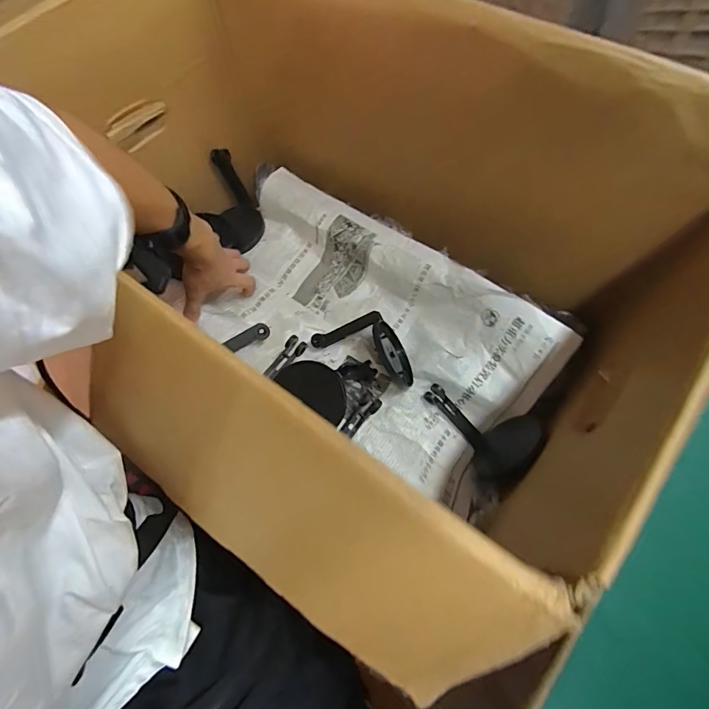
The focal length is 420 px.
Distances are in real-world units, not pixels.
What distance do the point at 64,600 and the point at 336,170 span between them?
0.650 m

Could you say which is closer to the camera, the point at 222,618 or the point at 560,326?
the point at 222,618

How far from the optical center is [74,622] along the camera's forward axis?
293 mm

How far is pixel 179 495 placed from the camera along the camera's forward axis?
0.350 meters

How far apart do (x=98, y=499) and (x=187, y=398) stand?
0.106m

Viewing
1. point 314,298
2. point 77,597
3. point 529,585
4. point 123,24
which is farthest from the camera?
point 314,298

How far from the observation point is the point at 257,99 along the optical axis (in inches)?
23.25

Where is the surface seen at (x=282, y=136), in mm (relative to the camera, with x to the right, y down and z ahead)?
(-112, -337, 646)

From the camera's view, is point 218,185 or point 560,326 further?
point 218,185

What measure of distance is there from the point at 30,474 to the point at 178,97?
0.532 metres

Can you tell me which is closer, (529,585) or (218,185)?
(529,585)

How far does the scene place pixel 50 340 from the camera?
0.632 feet

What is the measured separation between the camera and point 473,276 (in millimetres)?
557

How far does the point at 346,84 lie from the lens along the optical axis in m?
0.541

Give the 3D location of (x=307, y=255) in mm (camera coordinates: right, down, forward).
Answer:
(-76, -162, 684)

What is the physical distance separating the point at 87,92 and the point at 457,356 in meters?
0.555

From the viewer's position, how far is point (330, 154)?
2.187ft

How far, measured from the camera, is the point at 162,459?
0.347 metres

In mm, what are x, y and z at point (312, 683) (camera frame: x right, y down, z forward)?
(-42, 335, 426)

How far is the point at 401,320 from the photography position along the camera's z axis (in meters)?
0.636

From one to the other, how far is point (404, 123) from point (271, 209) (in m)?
0.245

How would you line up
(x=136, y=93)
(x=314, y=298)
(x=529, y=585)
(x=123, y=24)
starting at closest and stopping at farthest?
(x=529, y=585)
(x=123, y=24)
(x=136, y=93)
(x=314, y=298)

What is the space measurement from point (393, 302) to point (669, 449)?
0.466 metres
